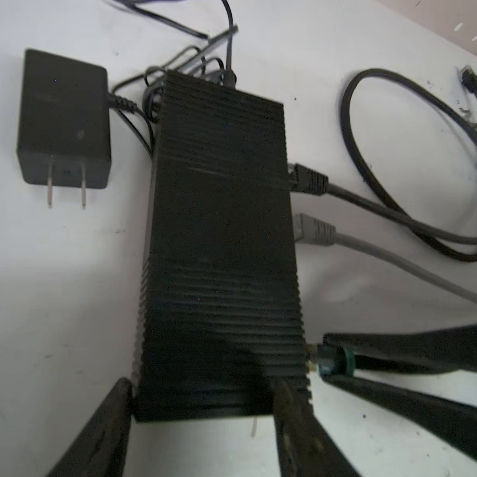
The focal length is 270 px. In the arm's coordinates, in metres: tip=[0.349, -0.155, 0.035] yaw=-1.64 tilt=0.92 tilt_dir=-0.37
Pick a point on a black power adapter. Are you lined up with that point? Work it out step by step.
Black power adapter: pixel (63, 121)
Going straight down, the gripper lands at: (199, 392)
Gap right in the picture ≈ -0.059 m
Gap up in the picture ≈ 0.094 m
Picture right, in the arm's axes = (cos(yaw), sin(yaw)) = (cos(-1.64), sin(-1.64)) = (-0.069, -0.998)
Picture up, in the arm's axes = (-sin(yaw), cos(yaw)) = (0.998, -0.069)
Move = gap right × picture right + gap up × picture up = -0.059 × (-0.069, -0.998) + 0.094 × (0.998, -0.069) = (0.098, 0.052) m
Target = tip + move = (0.349, -0.155) + (0.098, 0.052) = (0.447, -0.103) m
Distance to move = √(0.098² + 0.052²) = 0.111 m
Lined up (within 0.02 m)? 0.111 ≥ 0.02, so no
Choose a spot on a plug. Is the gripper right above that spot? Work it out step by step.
Plug: pixel (332, 361)
Going straight down, the gripper lands at: (199, 392)
Gap right in the picture ≈ 0.063 m
Gap up in the picture ≈ 0.009 m
Picture right, in the arm's axes = (cos(yaw), sin(yaw)) = (cos(-1.64), sin(-1.64)) = (-0.069, -0.998)
Picture up, in the arm's axes = (-sin(yaw), cos(yaw)) = (0.998, -0.069)
Move = gap right × picture right + gap up × picture up = 0.063 × (-0.069, -0.998) + 0.009 × (0.998, -0.069) = (0.005, -0.063) m
Target = tip + move = (0.349, -0.155) + (0.005, -0.063) = (0.354, -0.218) m
Distance to move = √(0.005² + (-0.063)²) = 0.063 m
Lined up (within 0.02 m)? 0.063 ≥ 0.02, so no
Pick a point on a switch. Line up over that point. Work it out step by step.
Switch: pixel (218, 250)
Going straight down, the gripper lands at: (199, 392)
Gap right in the picture ≈ 0.007 m
Gap up in the picture ≈ 0.049 m
Picture right, in the arm's axes = (cos(yaw), sin(yaw)) = (cos(-1.64), sin(-1.64)) = (-0.069, -0.998)
Picture up, in the arm's axes = (-sin(yaw), cos(yaw)) = (0.998, -0.069)
Move = gap right × picture right + gap up × picture up = 0.007 × (-0.069, -0.998) + 0.049 × (0.998, -0.069) = (0.048, -0.010) m
Target = tip + move = (0.349, -0.155) + (0.048, -0.010) = (0.397, -0.165) m
Distance to move = √(0.048² + (-0.010)²) = 0.049 m
Lined up before the move (within 0.02 m)? 0.049 ≥ 0.02, so no
